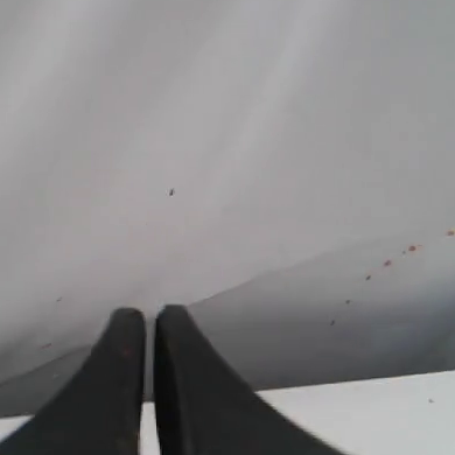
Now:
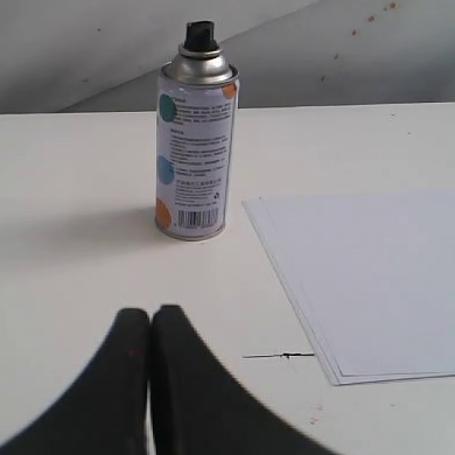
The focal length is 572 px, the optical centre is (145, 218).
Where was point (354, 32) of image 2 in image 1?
[367, 277]
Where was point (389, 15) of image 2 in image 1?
[408, 258]
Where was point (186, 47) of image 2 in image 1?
out of view
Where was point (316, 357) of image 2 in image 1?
out of view
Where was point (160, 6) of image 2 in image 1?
[134, 270]
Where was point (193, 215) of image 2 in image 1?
out of view
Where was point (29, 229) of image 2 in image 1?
out of view
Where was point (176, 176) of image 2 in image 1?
out of view
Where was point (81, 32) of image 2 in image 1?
[36, 302]
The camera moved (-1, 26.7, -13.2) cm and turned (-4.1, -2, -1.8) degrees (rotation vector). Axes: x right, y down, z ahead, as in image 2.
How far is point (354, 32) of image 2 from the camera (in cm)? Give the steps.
Same point in image 1: (367, 277)
Lens distortion: small
With the camera's turn undone = (367, 277) rotated by (4.1, 2, 1.8) degrees = (388, 244)
Disparity in y = 244 - 32 = 212 px
Pixels from centre = 244 - 218 = 26 px
Depth = (focal length * move down - pixels from centre * move ahead) / disparity = (572 * 26.7 - 26 * (-13.2)) / 212 = (15272.4 - (-343.2)) / 212 = 15615.6 / 212 = 73.7 cm
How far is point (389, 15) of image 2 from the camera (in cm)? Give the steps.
Same point in image 1: (408, 258)
Lens distortion: small
With the camera's turn undone = (408, 258) rotated by (4.1, 2, 1.8) degrees = (431, 226)
Disparity in y = 226 - 15 = 211 px
Pixels from centre = 226 - 218 = 8 px
Depth = (focal length * move down - pixels from centre * move ahead) / disparity = (572 * 26.7 - 8 * (-13.2)) / 211 = (15272.4 - (-105.6)) / 211 = 15378 / 211 = 72.9 cm
